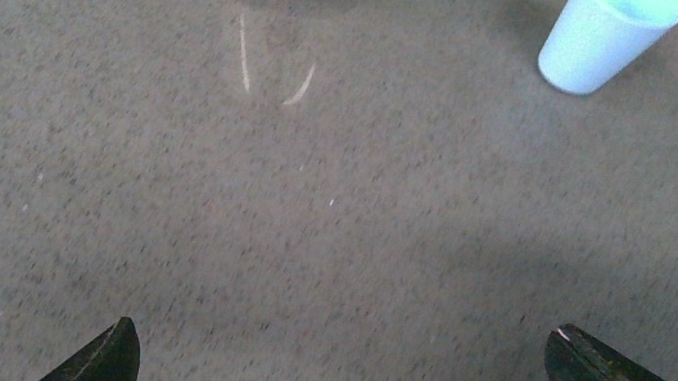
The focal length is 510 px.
> What move in the plane perpendicular to the gripper's axis makes the tool tip face the cup at pixel (596,18) head-on?
Right: 213 millimetres, up: 19 millimetres
> What is the depth gap between the gripper fingertips and the cup at pixel (596,18), along the approach direction only?
320 millimetres
